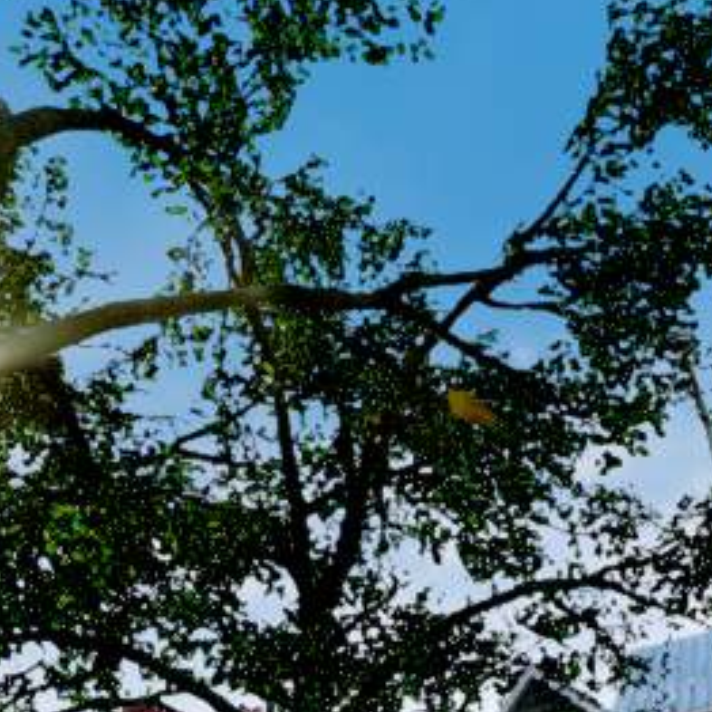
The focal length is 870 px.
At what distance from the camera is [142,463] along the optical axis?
71.7 ft

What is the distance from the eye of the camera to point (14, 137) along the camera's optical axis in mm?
12320

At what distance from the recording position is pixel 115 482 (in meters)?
14.0

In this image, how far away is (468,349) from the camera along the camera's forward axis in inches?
487

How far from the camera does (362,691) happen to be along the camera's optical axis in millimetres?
16794

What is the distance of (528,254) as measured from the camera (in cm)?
1626

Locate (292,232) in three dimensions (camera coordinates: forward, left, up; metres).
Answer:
(20.95, 1.20, 2.74)

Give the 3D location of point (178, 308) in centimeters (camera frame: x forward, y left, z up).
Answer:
(1104, 195, 51)

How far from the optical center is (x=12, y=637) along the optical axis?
14603mm

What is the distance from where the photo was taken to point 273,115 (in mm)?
14653

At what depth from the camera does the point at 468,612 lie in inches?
678
